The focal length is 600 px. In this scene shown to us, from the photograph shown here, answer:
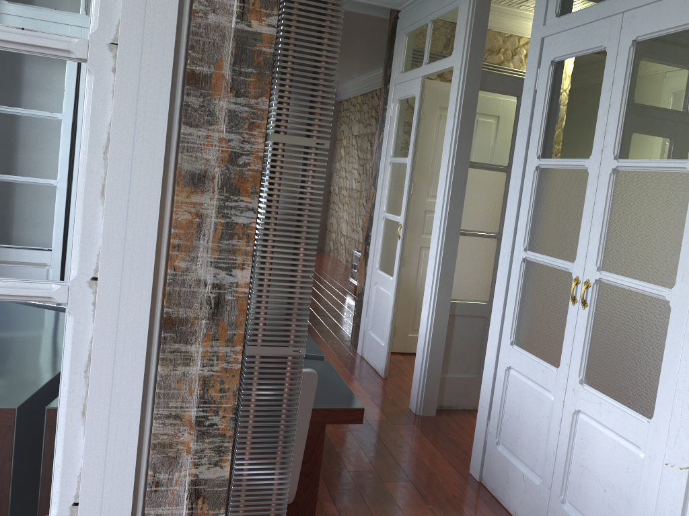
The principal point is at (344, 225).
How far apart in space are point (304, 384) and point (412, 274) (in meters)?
3.47

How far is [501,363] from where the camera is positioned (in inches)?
113

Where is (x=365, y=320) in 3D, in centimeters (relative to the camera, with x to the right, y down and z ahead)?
(17, 78, 481)

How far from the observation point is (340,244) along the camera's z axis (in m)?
10.1

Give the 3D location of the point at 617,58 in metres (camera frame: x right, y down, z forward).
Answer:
(1.05, -0.64, 2.30)

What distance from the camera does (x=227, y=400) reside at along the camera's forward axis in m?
1.14

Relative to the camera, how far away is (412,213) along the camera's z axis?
4909 millimetres

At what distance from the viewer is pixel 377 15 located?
494 cm

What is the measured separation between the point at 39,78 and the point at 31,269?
0.33 metres

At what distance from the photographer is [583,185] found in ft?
8.04

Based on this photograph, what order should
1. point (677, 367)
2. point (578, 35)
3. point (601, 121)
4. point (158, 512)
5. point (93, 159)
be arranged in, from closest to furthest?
point (93, 159), point (158, 512), point (677, 367), point (601, 121), point (578, 35)

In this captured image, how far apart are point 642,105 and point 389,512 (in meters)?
1.96

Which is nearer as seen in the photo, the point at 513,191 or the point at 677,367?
the point at 677,367

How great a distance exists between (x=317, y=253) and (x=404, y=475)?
7.78 m

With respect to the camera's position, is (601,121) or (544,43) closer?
(601,121)

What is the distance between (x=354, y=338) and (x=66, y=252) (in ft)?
13.7

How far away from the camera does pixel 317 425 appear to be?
2.44 metres

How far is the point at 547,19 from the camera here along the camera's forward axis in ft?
9.09

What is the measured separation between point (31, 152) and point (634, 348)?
198 centimetres

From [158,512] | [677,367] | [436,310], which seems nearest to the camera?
[158,512]

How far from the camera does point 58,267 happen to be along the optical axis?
1.07 m

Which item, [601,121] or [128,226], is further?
[601,121]

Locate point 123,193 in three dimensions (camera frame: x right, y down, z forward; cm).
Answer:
(-39, -6, 106)
